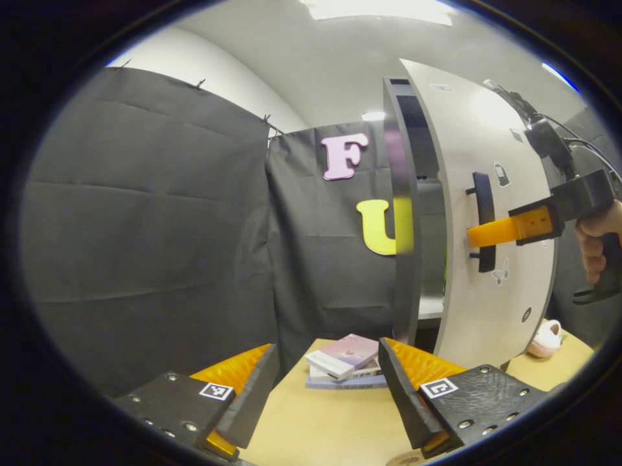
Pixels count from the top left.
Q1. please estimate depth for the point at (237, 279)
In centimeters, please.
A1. 94.1 cm

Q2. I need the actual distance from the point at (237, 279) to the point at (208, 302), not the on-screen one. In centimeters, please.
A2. 20.1 cm

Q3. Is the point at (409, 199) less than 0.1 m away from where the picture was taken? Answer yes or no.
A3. no

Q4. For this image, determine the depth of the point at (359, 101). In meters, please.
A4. 2.483 m

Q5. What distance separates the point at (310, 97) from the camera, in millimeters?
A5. 2446 mm

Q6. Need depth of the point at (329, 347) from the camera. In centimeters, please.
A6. 63.1 cm

